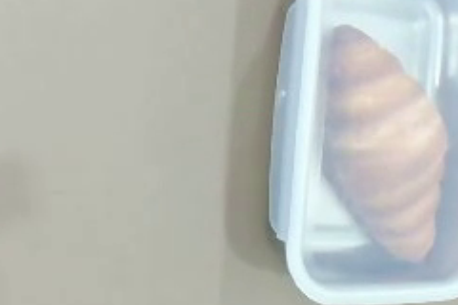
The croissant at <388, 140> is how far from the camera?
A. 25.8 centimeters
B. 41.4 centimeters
B

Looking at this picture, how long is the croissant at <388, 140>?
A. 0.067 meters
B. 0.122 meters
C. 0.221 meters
B

